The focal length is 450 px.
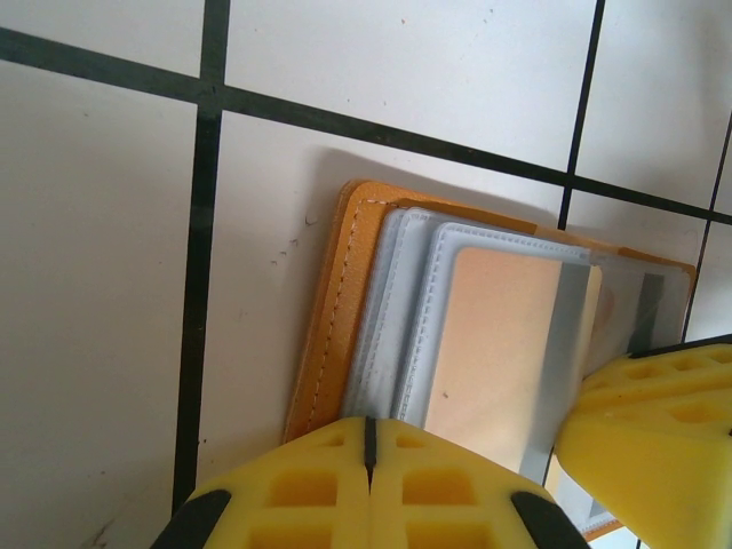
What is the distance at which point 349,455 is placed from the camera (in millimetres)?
75

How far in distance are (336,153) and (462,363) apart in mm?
50

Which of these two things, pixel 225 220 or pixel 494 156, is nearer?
pixel 225 220

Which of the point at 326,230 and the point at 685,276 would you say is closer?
the point at 326,230

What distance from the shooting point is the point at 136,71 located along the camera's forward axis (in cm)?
6.6

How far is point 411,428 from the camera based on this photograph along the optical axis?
3.34 inches

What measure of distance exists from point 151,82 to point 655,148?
0.155 m

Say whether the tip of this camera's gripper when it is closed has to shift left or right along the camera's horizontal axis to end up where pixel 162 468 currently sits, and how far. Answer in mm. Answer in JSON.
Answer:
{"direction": "left", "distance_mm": 37}

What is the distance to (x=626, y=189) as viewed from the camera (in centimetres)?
14.5

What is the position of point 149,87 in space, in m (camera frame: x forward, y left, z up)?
(0.067, 0.032, 0.028)

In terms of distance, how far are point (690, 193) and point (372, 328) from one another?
15.2 centimetres

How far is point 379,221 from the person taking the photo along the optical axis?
0.089 metres

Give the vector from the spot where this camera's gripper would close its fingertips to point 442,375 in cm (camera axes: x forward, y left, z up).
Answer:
(0.0, -1.5, 1.4)

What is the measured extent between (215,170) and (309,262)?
24 millimetres

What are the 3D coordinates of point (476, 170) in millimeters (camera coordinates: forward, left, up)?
(107, -27, 25)

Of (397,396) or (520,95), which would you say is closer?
(397,396)

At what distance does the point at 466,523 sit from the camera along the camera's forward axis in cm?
5.8

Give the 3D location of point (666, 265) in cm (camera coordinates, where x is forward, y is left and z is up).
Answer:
(15.5, -10.5, 0.4)

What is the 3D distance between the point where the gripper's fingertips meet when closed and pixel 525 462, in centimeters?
4.7

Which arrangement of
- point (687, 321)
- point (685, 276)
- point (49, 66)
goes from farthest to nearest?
point (687, 321), point (685, 276), point (49, 66)

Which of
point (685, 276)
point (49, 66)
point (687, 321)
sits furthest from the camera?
point (687, 321)

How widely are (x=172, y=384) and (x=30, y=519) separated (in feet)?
0.091

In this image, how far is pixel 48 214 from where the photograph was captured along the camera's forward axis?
63 millimetres

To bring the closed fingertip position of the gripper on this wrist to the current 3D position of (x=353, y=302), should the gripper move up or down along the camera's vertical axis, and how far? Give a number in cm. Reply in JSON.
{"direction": "up", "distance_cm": 2.9}

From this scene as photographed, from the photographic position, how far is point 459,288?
0.092 m

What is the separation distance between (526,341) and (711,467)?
4.3cm

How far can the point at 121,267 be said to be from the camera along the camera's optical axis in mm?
70
